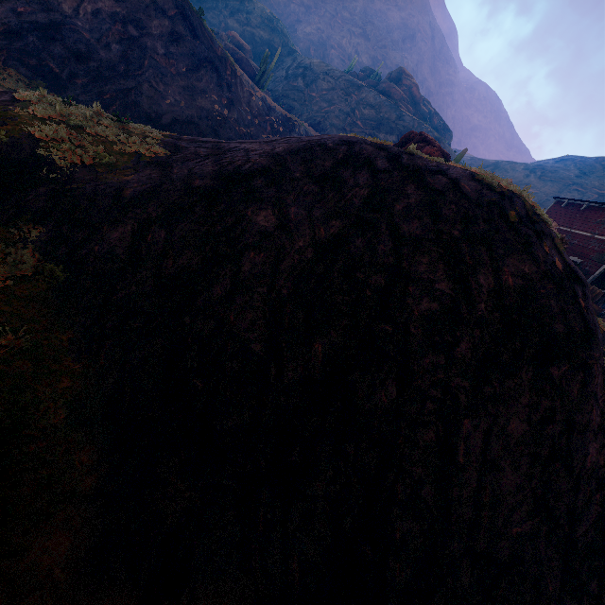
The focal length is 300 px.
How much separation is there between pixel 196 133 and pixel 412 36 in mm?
86880

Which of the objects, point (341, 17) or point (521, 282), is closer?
point (521, 282)

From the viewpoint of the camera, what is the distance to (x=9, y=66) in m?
16.5

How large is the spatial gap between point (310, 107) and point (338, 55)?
33.6m

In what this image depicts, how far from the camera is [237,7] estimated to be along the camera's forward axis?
175ft

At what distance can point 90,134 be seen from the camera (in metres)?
10.1

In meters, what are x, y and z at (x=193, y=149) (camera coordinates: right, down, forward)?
(-4.26, -5.96, 11.81)

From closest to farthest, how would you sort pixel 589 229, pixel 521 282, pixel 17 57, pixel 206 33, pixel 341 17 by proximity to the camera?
pixel 521 282 → pixel 17 57 → pixel 589 229 → pixel 206 33 → pixel 341 17

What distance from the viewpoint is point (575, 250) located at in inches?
790

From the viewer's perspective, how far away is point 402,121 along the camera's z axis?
147ft

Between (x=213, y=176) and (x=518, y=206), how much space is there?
8.95 meters

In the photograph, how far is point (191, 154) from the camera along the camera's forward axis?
11.3 m

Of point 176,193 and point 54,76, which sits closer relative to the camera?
point 176,193

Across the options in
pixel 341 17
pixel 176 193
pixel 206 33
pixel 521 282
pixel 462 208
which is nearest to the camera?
pixel 521 282

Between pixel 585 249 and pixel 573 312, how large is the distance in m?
18.3

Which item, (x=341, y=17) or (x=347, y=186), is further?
(x=341, y=17)

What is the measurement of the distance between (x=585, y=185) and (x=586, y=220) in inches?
1683

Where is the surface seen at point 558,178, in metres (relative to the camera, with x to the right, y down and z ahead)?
(44.62, -21.69, 52.78)

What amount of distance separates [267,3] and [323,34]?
13495 mm

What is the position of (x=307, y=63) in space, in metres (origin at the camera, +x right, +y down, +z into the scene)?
(0.88, -40.44, 51.25)

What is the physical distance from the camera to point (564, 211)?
2258cm

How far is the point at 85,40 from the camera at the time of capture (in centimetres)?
1850

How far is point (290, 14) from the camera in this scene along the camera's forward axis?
68.0 m
